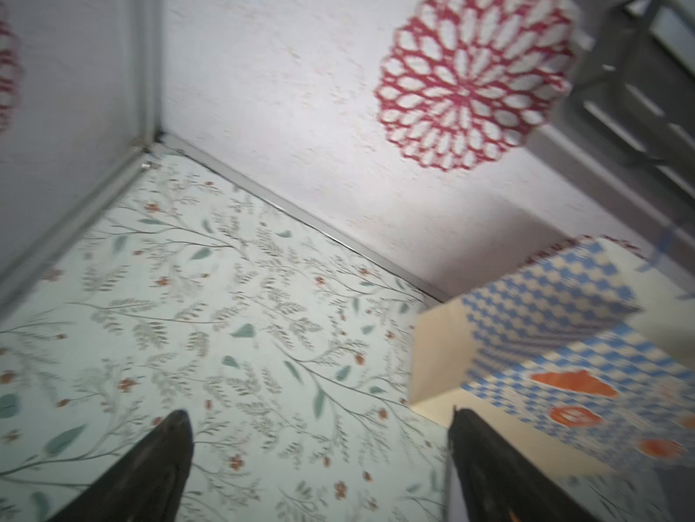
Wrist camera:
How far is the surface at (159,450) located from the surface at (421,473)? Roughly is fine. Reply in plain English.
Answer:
It comes to 433 millimetres.
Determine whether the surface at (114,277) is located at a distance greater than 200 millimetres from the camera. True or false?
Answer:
true
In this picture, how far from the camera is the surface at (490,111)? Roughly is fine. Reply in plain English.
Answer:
The camera is 379 millimetres from the surface at (490,111).
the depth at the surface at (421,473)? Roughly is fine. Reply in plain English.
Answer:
Approximately 407 millimetres.
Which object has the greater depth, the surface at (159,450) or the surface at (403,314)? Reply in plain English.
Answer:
I'd go with the surface at (403,314).
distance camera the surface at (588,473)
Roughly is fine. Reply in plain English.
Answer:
About 470 millimetres.
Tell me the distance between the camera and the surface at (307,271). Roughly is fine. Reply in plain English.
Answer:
Around 466 millimetres.
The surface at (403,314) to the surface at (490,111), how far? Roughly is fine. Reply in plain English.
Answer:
About 311 millimetres, straight-line.
